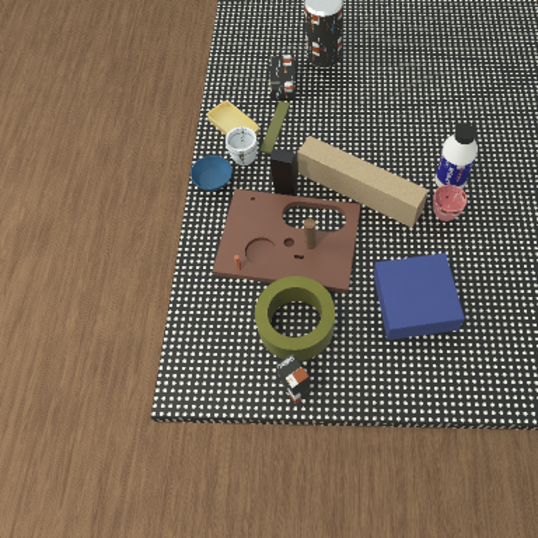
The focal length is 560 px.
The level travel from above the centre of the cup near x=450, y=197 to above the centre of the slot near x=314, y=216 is 0.213 m.
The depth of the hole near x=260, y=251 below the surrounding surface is 0.009 m.
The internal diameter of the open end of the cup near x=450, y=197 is 0.048 m.
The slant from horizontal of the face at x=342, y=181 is 89°.
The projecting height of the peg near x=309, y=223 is 0.062 m.
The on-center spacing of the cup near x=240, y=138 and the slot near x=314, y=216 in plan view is 0.178 m.
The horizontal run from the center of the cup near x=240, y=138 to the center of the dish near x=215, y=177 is 0.069 m.
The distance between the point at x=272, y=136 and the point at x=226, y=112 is 0.104 m.
